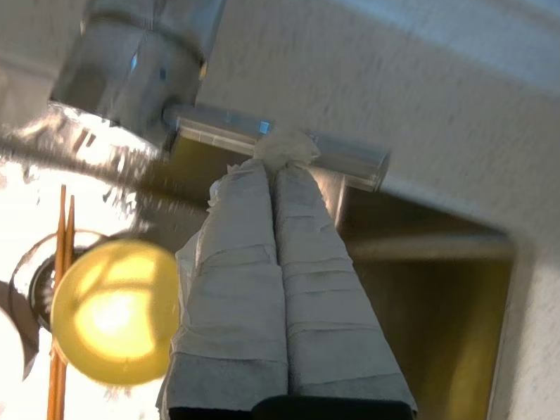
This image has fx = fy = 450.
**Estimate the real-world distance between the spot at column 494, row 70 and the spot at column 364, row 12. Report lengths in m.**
0.097 m

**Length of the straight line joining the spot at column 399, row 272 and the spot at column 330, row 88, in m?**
0.200 m

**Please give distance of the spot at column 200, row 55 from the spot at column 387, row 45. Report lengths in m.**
0.153 m

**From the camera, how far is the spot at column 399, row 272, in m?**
0.400 m

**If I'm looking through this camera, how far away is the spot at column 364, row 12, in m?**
0.267 m

